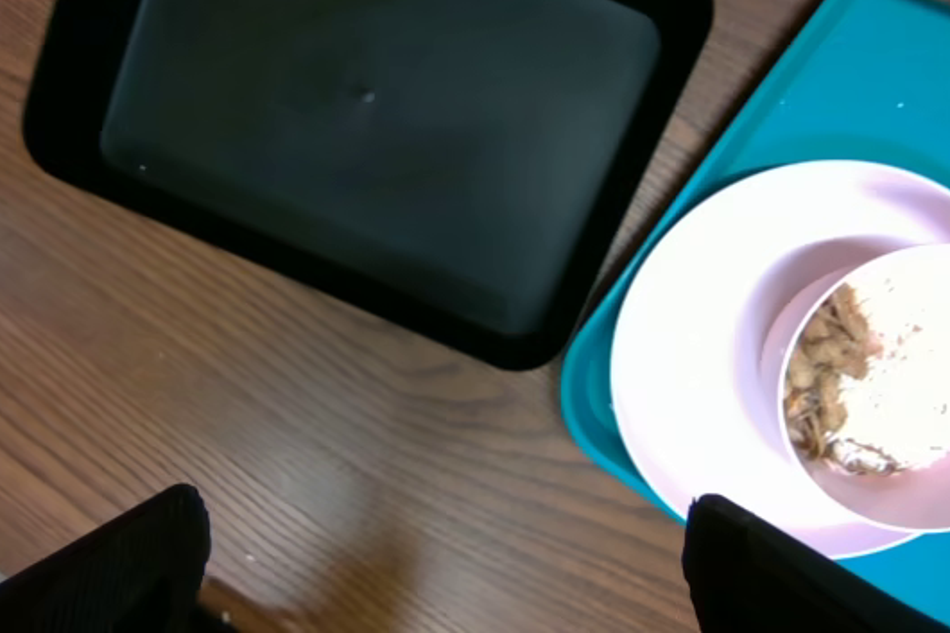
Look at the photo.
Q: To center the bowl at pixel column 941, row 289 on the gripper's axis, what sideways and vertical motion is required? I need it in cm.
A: 22.5 centimeters to the right; 3.4 centimeters down.
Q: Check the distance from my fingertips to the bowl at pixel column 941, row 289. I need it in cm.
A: 28.3 centimeters.
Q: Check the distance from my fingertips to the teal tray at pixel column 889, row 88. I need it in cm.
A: 29.9 centimeters.
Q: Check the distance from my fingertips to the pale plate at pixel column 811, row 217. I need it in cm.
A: 25.2 centimeters.
